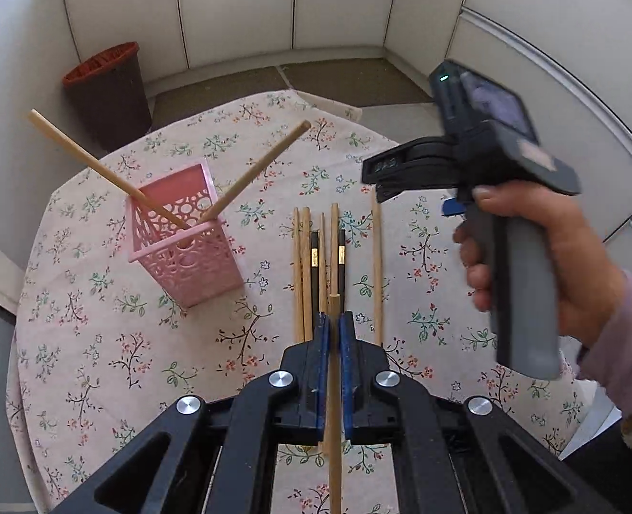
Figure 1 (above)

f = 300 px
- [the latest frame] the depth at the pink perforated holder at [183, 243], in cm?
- The depth is 18.9 centimeters.
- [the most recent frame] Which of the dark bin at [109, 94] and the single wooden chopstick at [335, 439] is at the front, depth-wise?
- That would be the single wooden chopstick.
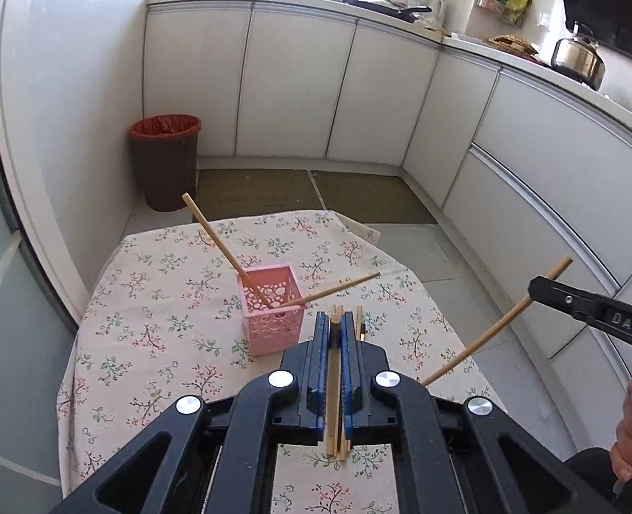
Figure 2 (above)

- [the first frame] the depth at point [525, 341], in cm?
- Close to 11.1 centimeters.
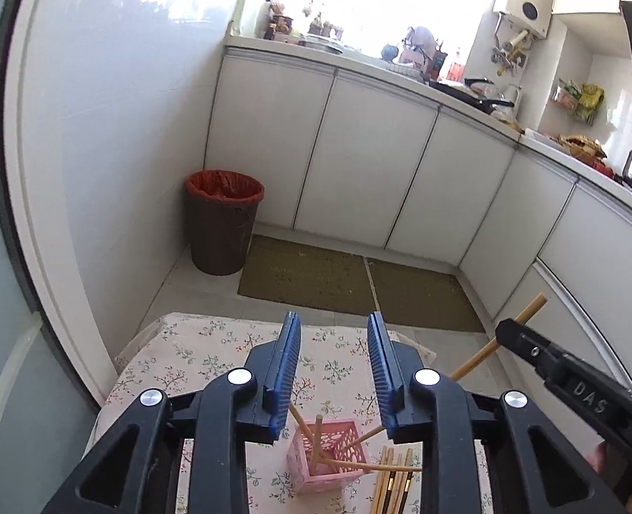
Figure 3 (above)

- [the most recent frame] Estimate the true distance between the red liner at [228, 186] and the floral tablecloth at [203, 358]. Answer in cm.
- Roughly 71.8 centimeters in a straight line.
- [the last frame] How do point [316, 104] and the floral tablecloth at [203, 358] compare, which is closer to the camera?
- Going with the floral tablecloth at [203, 358].
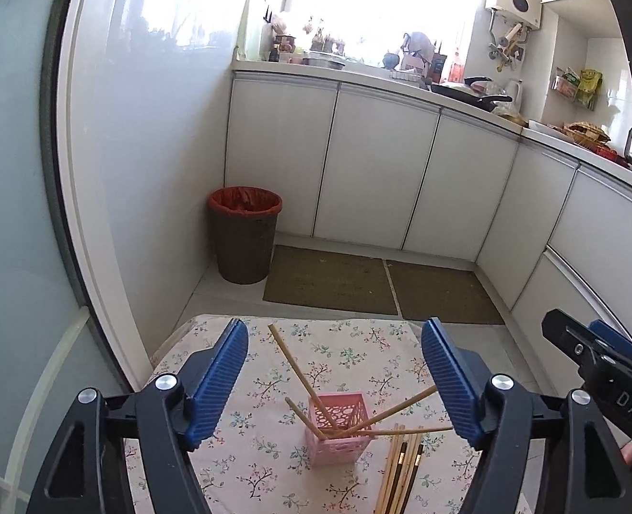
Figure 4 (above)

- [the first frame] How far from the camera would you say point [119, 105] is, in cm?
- Estimated at 63.6 centimeters.
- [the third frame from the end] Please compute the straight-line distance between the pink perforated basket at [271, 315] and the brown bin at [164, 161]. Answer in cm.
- approx 77.0 centimeters
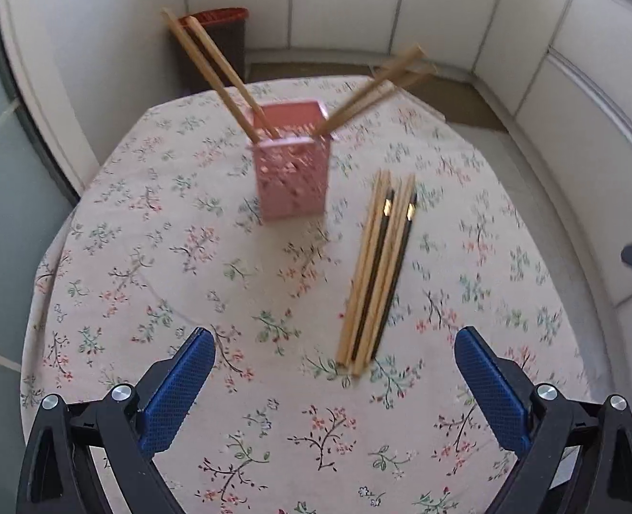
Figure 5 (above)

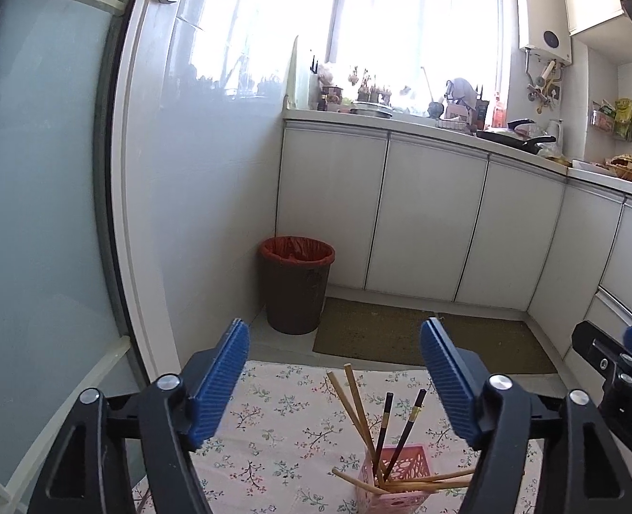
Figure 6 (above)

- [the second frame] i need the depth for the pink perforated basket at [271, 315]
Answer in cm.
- The depth is 32.5 centimeters.
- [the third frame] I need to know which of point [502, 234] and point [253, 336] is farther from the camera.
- Point [502, 234], it's more distant.
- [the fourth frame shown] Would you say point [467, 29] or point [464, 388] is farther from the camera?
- Probably point [467, 29].
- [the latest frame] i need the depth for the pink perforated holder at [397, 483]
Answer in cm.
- That's 26.8 centimeters.
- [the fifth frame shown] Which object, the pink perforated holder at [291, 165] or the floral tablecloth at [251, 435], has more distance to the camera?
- The pink perforated holder is further.
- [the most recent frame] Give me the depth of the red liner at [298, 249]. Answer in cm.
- Looks like 113.3 centimeters.
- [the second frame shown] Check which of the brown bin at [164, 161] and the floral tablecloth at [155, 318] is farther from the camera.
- The brown bin, it's more distant.
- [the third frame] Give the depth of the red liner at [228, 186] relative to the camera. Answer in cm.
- 100.8 centimeters.
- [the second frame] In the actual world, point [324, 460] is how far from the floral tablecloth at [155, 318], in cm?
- roughly 30.7 centimeters
